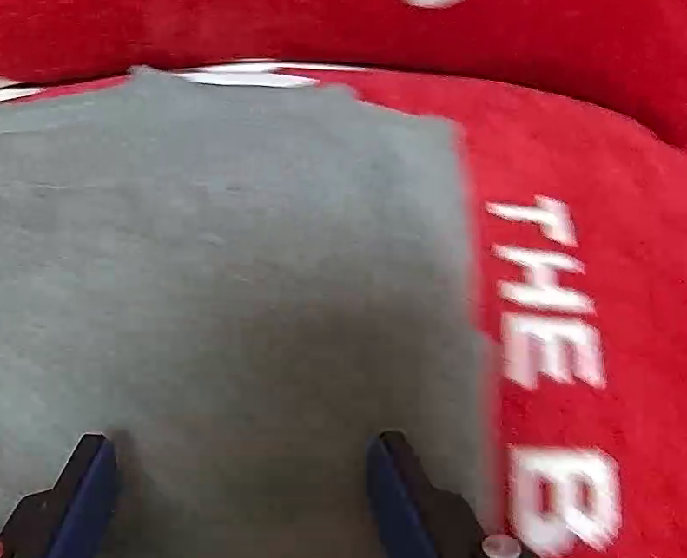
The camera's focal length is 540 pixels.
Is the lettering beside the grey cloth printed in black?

No, the lettering is white.

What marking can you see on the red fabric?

Large printed capital letters

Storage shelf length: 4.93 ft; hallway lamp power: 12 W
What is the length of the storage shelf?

4.93 ft

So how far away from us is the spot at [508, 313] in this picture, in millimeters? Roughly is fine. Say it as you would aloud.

one hundred eighty-four millimetres

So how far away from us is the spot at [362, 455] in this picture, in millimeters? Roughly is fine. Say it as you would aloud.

one hundred thirty millimetres

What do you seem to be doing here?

Handling or folding a grey cloth

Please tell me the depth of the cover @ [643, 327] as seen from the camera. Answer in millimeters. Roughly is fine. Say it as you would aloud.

one hundred eighty-five millimetres

